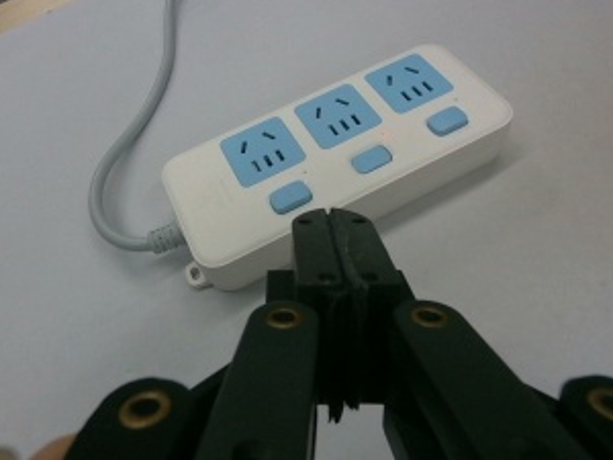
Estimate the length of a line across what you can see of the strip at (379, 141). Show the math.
True size ≈ 16.7 cm
Endpoints: (183, 233), (490, 89)
Size in pixels = sqrt((490 - 183)^2 + (233 - 89)^2) = 339 px
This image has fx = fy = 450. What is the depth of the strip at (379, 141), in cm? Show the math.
Depth = focal length * true size / size in pixels = 450 * 16.7 / 339 = 22.2 cm
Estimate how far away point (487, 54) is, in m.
0.279
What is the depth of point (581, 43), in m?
0.274
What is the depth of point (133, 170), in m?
0.263
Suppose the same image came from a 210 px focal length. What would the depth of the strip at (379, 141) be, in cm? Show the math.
Depth = focal length * true size / size in pixels = 210 * 16.7 / 339 = 10.3 cm
